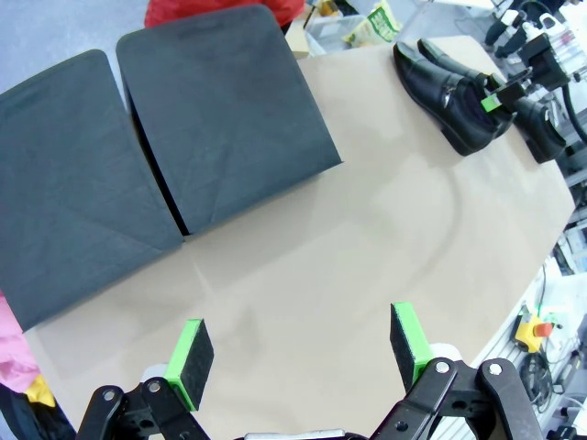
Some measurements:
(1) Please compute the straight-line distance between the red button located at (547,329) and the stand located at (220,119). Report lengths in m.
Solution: Roughly 0.828 m in a straight line.
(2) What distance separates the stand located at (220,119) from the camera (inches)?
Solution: I'd say 14.1 in.
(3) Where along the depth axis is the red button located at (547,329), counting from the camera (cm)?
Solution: It's about 61.3 cm away.
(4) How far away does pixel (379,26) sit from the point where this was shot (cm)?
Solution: That's 162.3 cm.
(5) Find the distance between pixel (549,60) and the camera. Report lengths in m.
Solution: The camera is 0.363 m from pixel (549,60).
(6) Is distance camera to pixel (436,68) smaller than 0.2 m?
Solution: no
